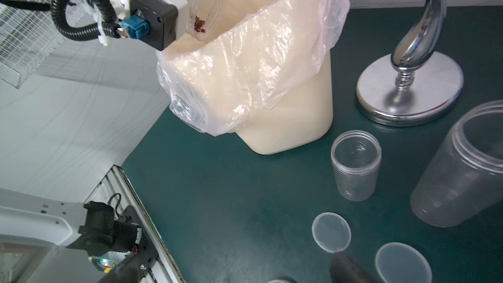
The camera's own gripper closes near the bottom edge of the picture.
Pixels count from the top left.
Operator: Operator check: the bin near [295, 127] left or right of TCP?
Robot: right
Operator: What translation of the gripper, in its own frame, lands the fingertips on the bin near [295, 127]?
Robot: Right: 10.4 centimeters; down: 2.4 centimeters; forward: 26.0 centimeters
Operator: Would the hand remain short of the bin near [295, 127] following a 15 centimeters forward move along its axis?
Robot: Yep
